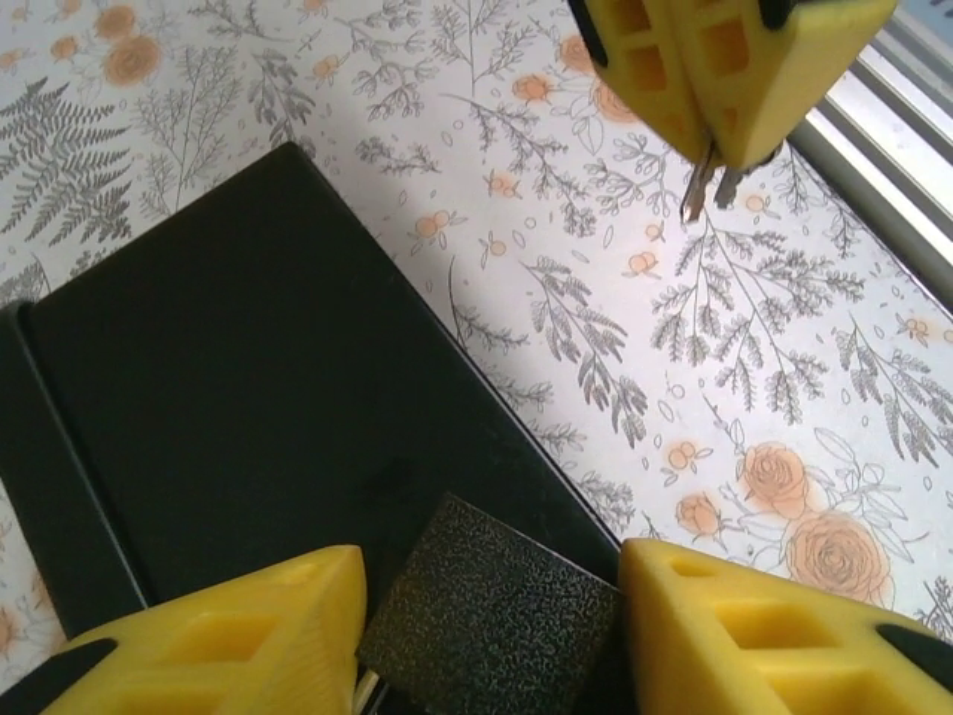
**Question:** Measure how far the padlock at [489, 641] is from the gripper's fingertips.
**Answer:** approximately 0.4 in

